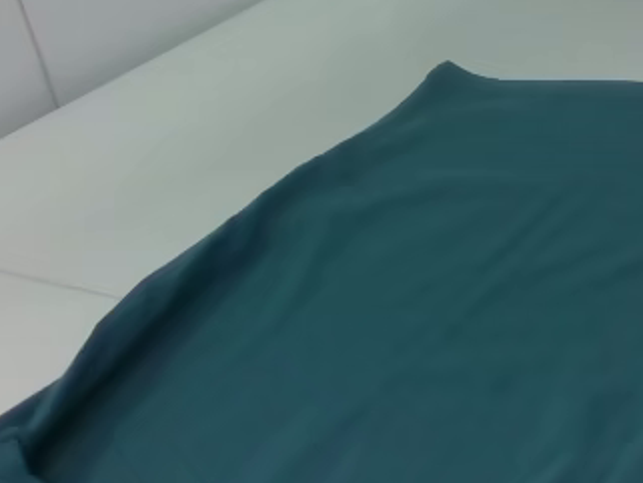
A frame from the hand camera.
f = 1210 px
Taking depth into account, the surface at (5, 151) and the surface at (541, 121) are 16.6 in apart.
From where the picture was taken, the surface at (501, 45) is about 33.7 in away.
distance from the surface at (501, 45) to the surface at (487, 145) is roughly 7.5 in
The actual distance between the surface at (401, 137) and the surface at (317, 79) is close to 7.2 in.
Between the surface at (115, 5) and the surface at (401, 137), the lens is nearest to the surface at (401, 137).
